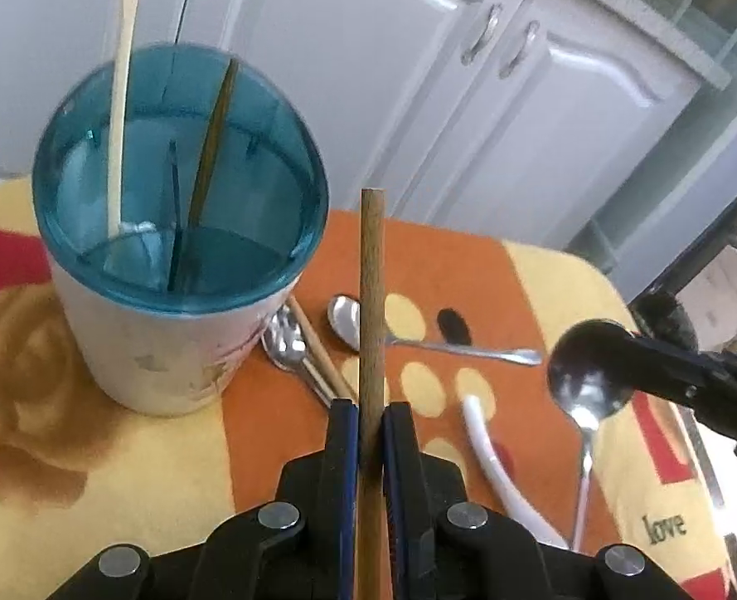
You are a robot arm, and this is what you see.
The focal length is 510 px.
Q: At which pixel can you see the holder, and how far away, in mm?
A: column 177, row 244, 199 millimetres
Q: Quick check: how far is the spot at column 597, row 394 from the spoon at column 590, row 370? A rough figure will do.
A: about 10 millimetres
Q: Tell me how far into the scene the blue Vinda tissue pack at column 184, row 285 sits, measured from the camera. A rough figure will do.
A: not in frame
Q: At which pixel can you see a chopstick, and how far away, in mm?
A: column 370, row 334, 125 millimetres
